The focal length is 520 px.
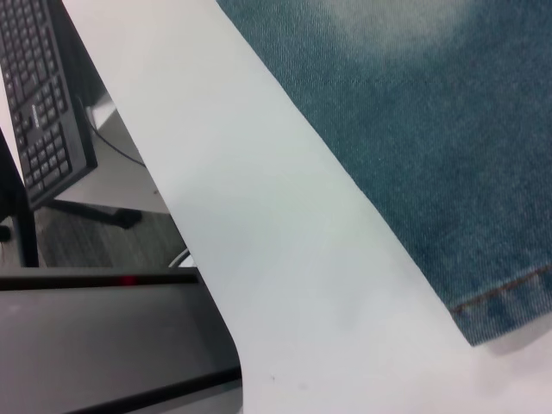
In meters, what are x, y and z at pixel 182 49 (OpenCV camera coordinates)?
(-0.062, -0.101, 0.331)

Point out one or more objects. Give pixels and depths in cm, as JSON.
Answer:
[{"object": "keyboard", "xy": [43, 95], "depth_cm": 73.5}]

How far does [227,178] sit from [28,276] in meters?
0.357

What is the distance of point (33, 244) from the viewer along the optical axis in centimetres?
134.2

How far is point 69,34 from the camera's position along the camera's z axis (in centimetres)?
72.3

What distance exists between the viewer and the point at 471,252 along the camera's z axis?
8.71 inches

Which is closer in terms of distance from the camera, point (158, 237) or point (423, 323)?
point (423, 323)

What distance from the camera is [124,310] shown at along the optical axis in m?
0.618

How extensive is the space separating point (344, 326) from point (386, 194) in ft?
0.225

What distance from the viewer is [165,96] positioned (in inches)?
13.24

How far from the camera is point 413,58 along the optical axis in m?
0.243

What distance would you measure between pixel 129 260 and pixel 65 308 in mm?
966

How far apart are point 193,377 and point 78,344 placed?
14.9 cm

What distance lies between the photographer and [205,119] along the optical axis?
316mm

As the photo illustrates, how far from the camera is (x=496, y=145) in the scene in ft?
0.723

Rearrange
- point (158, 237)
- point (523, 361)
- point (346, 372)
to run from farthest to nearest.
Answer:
point (158, 237), point (346, 372), point (523, 361)

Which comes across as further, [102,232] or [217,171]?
[102,232]

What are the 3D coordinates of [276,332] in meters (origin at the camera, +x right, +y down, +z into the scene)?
(-0.002, 0.066, 0.278)
